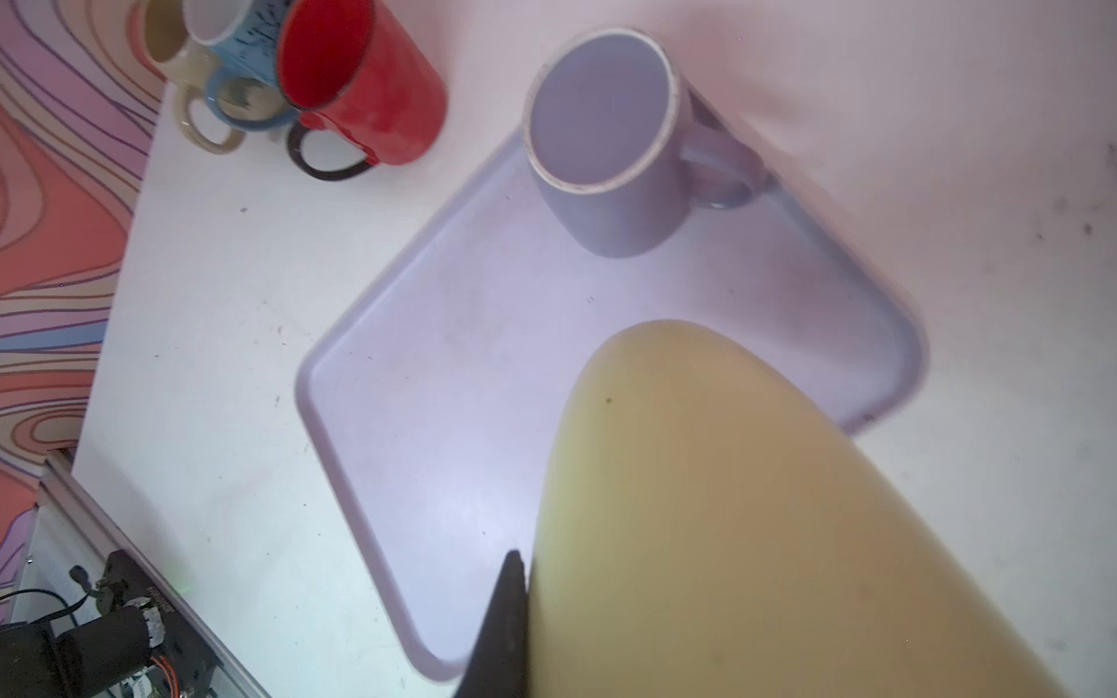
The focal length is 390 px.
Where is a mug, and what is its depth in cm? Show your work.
Position in the image: (366, 88)
Edges: (284, 95), (436, 73)
Apparent size = √((436 - 284)² + (95 - 73)²) = 154 px
Physical size ≈ 10.6 cm
Depth = focal length · physical size / apparent size = 390 · 10.6 / 154 = 26.8 cm
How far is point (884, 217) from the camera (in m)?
0.210
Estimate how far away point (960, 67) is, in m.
0.203
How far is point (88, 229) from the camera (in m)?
0.500
